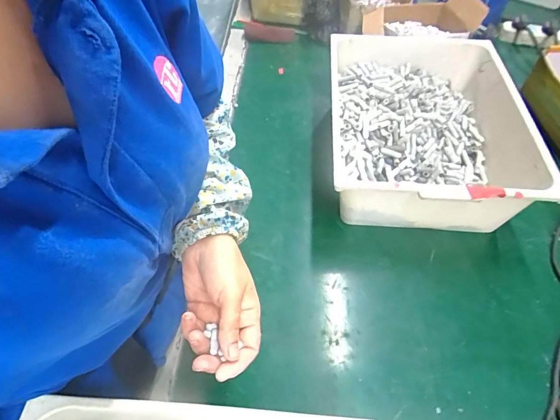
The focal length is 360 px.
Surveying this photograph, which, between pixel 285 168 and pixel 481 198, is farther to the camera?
pixel 285 168

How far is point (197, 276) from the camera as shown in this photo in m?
0.325

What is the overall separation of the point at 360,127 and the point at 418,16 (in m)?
0.394

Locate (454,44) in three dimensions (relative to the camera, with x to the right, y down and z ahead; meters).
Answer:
(0.332, -0.314, 0.678)

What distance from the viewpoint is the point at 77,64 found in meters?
0.166

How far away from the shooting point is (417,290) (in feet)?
1.562

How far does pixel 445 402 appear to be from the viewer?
15.32 inches

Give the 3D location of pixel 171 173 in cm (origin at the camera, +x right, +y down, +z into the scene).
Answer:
(-7.5, -2.5, 24.7)

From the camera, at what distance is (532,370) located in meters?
0.412

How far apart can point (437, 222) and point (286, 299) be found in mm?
240

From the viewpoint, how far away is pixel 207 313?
0.327 meters

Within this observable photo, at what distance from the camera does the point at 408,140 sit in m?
0.563

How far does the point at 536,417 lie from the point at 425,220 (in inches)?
9.82

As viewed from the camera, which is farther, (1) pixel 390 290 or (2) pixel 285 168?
(2) pixel 285 168

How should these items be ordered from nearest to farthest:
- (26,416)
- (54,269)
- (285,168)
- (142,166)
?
(54,269) → (142,166) → (26,416) → (285,168)

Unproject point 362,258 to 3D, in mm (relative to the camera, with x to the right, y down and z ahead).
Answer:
(119, 69, 513)

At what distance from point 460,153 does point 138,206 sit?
54.0cm

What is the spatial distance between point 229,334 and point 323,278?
224 mm

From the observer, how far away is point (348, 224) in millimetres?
543

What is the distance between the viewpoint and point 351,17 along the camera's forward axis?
2.501 ft

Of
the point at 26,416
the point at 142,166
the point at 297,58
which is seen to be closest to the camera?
the point at 142,166

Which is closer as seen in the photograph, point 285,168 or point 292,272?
point 292,272
